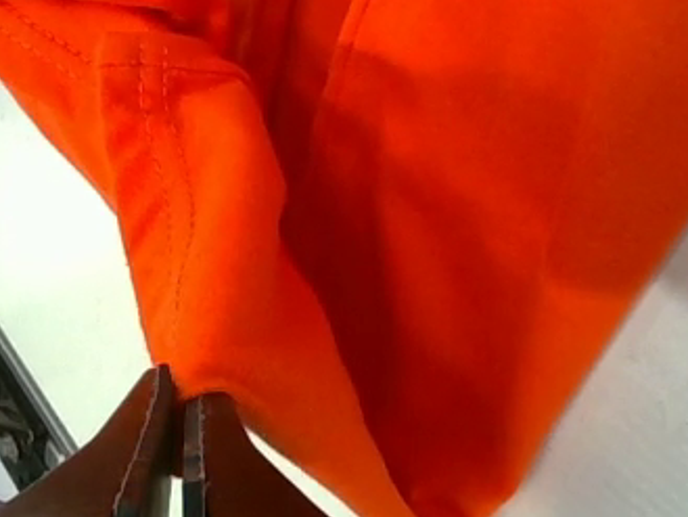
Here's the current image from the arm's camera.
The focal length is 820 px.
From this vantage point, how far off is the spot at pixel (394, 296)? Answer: 22 centimetres
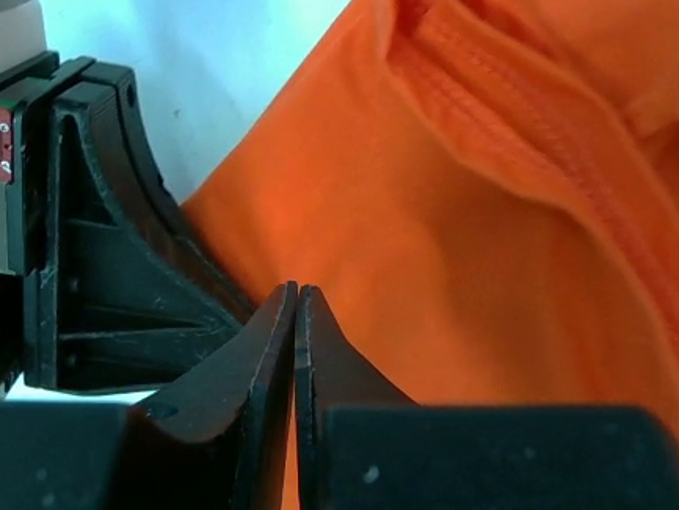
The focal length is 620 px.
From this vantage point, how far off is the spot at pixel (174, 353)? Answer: 21 centimetres
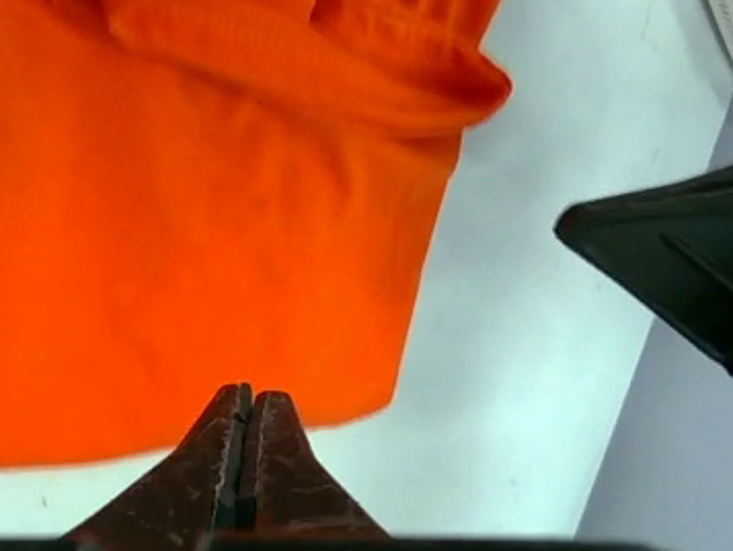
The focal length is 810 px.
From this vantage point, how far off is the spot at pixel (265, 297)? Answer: 29 centimetres
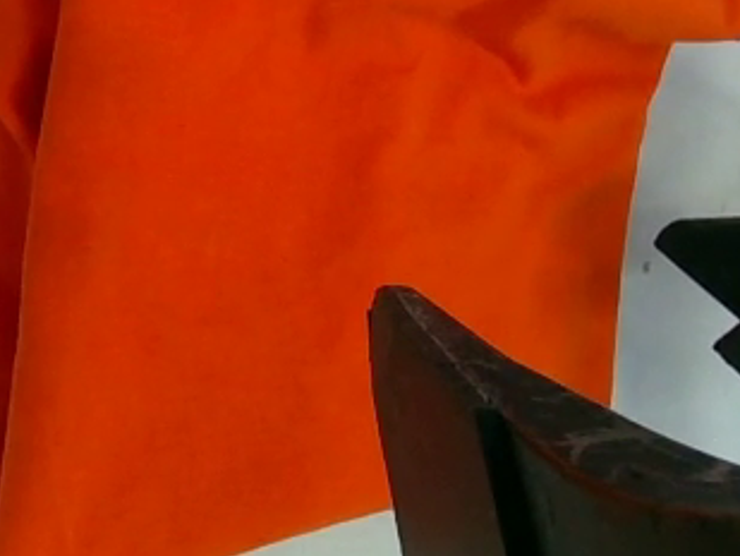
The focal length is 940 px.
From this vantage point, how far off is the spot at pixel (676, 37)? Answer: 30 centimetres
